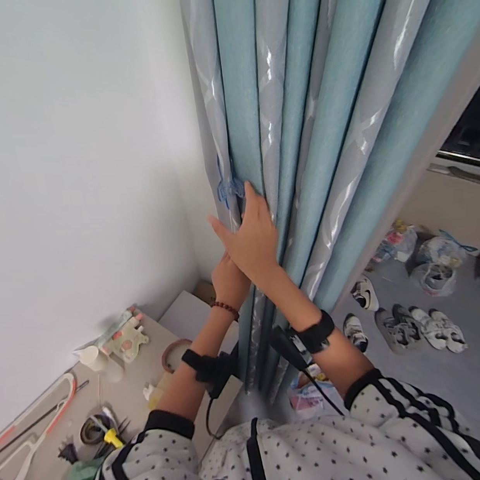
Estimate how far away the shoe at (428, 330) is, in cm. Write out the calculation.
Edge pixels: (415, 306), (440, 350)
Actual size across the view ~ 31.7 cm
Size in pixels = sqrt((440 - 415)**2 + (350 - 306)**2) = 51 px
Focal length ~ 240 px
Depth = focal length * actual size / size in pixels = 240 * 31.7 / 51 = 149.2 cm
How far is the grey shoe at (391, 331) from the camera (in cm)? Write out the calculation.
Edge pixels: (379, 308), (405, 351)
Actual size across the view ~ 30.8 cm
Size in pixels = sqrt((405 - 379)**2 + (351 - 308)**2) = 50 px
Depth = focal length * actual size / size in pixels = 240 * 30.8 / 50 = 147.8 cm
